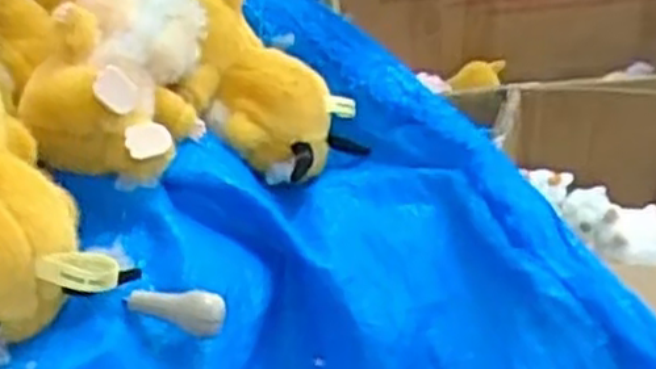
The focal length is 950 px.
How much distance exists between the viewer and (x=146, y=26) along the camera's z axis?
52.7cm

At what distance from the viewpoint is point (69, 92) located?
19.01 inches

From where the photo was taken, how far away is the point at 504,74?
1.60 meters

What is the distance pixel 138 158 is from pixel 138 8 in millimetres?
86

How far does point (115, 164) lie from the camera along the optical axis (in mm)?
510

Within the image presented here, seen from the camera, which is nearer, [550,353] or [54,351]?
[54,351]

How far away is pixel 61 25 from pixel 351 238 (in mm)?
211

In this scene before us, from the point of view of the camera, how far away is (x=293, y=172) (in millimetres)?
581

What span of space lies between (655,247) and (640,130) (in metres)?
0.15

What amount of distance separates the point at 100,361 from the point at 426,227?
0.814ft

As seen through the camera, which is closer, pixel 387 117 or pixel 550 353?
pixel 550 353

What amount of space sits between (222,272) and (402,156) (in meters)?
0.17

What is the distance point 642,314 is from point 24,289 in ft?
1.10

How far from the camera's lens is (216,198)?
540 millimetres

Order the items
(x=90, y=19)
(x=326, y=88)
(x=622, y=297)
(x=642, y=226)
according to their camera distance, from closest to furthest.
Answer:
(x=90, y=19) → (x=622, y=297) → (x=326, y=88) → (x=642, y=226)

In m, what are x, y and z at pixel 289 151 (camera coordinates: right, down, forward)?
(-0.024, -0.020, 0.594)

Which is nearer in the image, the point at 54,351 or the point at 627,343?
the point at 54,351

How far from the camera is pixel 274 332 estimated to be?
553 mm

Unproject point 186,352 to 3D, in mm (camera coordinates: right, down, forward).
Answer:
(-71, 84, 469)

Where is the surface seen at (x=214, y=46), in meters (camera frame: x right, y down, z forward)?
(-0.071, -0.086, 0.590)

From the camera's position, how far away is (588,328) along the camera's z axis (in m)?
0.56

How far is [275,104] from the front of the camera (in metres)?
0.59

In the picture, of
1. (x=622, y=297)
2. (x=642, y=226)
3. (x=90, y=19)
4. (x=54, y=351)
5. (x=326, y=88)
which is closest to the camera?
(x=54, y=351)
